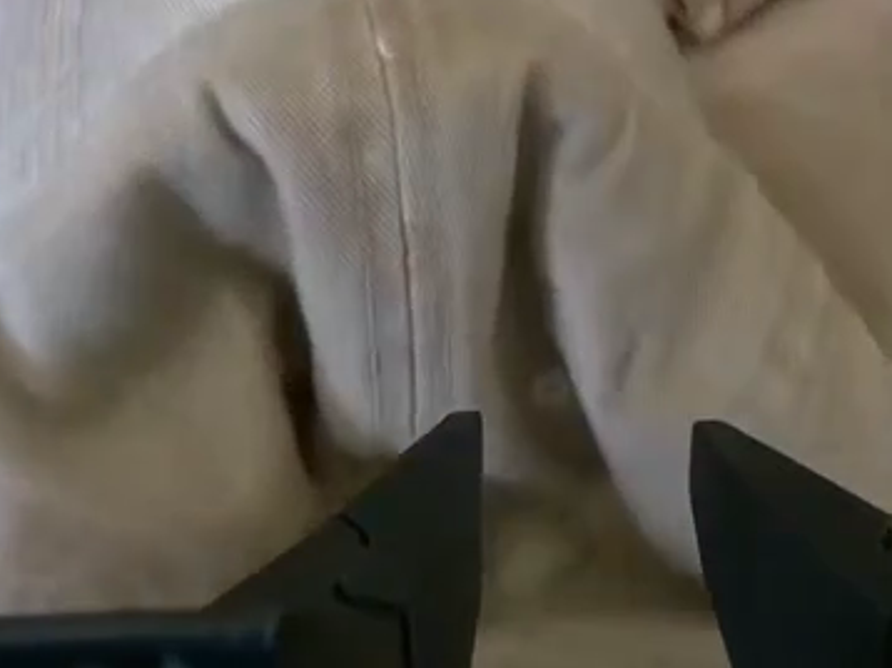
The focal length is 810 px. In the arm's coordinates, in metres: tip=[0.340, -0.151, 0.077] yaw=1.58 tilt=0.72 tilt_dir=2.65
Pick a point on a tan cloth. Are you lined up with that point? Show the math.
Tan cloth: at (382, 193)
Going straight down, the gripper lands at: (427, 484)
Offset right in the image ≈ -0.029 m
Offset up in the image ≈ 0.038 m
Image right, in the arm's axes = (cos(yaw), sin(yaw)) = (cos(1.58), sin(1.58)) = (-0.009, 1.000)
Image up, in the arm's axes = (-sin(yaw), cos(yaw)) = (-1.000, -0.009)
Move = offset right × image right + offset up × image up = -0.029 × (-0.009, 1.000) + 0.038 × (-1.000, -0.009) = (-0.038, -0.029) m
Target = tip + move = (0.340, -0.151) + (-0.038, -0.029) = (0.302, -0.180) m
Length of the move = √((-0.038)² + (-0.029)²) = 0.048 m
Lined up (within 0.02 m)? 0.048 ≥ 0.02, so no
